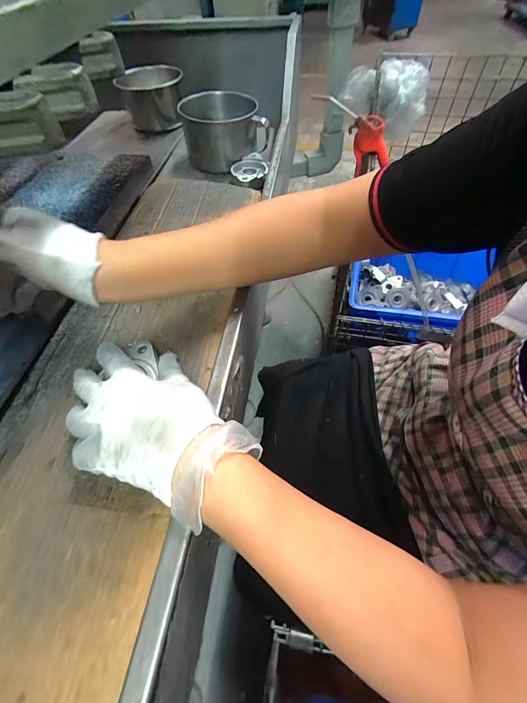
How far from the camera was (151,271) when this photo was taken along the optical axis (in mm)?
270

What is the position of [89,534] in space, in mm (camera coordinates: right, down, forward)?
(-139, 146, 248)

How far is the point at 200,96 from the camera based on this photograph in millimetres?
576

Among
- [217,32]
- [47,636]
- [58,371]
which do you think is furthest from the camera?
[217,32]

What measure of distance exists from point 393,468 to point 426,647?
29.4cm

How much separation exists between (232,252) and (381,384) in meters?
0.396

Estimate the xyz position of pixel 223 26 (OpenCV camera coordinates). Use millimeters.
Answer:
(-95, -779, 742)

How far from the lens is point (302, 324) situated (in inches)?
55.54

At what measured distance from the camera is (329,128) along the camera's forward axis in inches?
40.45

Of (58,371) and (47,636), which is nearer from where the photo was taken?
(47,636)

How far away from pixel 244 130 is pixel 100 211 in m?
0.290

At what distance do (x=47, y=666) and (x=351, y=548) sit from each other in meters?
0.218

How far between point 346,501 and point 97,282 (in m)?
0.530

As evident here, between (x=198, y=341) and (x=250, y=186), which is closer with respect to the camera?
(x=198, y=341)

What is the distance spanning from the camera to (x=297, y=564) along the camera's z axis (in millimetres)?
202

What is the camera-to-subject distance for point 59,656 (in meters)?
0.209

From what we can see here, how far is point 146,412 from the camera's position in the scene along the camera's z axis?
230mm

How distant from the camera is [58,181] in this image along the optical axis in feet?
1.541

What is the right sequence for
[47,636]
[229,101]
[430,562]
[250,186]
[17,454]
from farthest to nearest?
1. [229,101]
2. [250,186]
3. [430,562]
4. [17,454]
5. [47,636]

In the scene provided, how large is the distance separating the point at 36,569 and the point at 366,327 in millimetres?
813

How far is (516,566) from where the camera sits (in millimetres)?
328

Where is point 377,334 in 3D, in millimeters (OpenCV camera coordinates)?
(318, -47, 859)
